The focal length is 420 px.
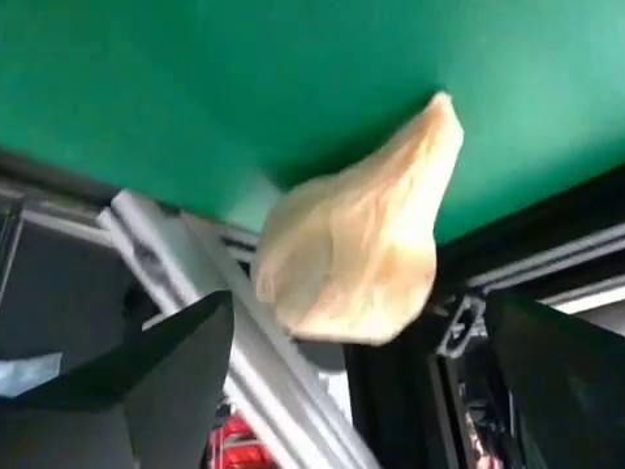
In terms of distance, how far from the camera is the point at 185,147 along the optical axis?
0.117 metres

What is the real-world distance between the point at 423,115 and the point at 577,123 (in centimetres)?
4.8

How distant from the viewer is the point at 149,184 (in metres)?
0.129

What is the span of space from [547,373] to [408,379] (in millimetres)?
87

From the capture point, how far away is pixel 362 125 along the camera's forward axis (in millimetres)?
113

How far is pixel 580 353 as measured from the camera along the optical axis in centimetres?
7.1

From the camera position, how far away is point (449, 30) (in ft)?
0.293

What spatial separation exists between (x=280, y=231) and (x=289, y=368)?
43mm

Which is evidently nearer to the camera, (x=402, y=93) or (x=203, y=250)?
(x=402, y=93)

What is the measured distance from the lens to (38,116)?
0.342 feet

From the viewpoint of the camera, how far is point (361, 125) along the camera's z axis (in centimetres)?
11.3

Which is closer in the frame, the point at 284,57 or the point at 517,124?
the point at 284,57

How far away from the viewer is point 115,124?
107 mm

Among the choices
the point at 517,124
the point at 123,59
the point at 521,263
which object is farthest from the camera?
the point at 521,263

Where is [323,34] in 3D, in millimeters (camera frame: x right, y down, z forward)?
(2, -42, 89)

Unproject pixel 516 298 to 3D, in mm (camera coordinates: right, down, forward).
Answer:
(47, 15, 95)

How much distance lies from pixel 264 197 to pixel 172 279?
40 mm

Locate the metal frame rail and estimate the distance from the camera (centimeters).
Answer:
(275, 373), 12.4 centimeters
